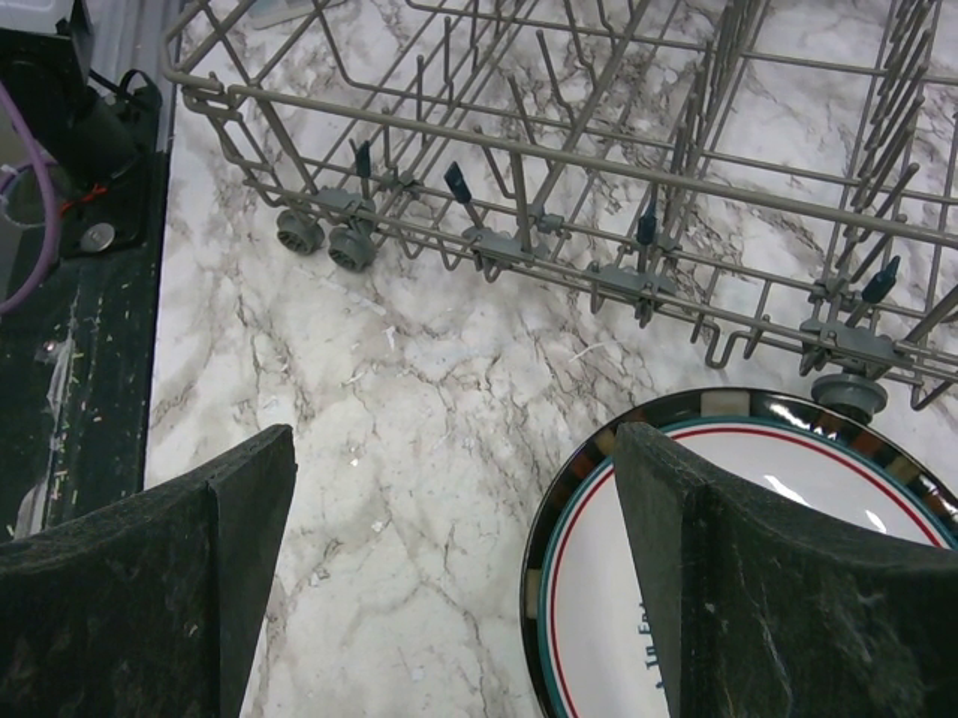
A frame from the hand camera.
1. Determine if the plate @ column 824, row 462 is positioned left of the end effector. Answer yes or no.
no
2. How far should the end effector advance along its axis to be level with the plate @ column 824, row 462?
65 mm
